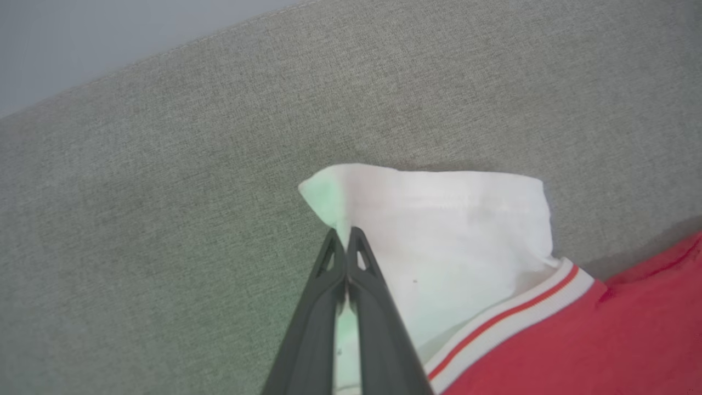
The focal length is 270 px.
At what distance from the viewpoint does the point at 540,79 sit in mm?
149

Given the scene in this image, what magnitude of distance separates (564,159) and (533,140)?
0.070 feet

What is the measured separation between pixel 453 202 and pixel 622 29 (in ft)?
0.56

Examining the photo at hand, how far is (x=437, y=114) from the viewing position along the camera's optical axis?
142 mm

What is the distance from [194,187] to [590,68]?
9.15 inches

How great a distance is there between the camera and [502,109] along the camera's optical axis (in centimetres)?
14.5

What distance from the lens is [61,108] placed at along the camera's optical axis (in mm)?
130

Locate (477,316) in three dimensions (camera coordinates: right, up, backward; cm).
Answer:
(6.0, -5.1, -12.7)

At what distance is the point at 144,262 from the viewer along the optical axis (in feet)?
0.41

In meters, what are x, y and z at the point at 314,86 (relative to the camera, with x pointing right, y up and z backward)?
(-0.019, 0.064, -0.138)

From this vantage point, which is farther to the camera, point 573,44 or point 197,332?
point 573,44

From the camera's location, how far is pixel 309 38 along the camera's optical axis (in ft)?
0.47

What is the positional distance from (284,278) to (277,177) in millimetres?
49

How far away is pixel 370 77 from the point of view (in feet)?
0.46

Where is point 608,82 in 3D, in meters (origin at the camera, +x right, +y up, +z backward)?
(0.155, 0.078, -0.153)

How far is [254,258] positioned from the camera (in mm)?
128

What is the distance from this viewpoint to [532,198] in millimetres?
127

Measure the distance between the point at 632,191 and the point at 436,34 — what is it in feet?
0.48

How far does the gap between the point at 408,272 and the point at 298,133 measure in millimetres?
87

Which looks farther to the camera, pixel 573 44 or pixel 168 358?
pixel 573 44
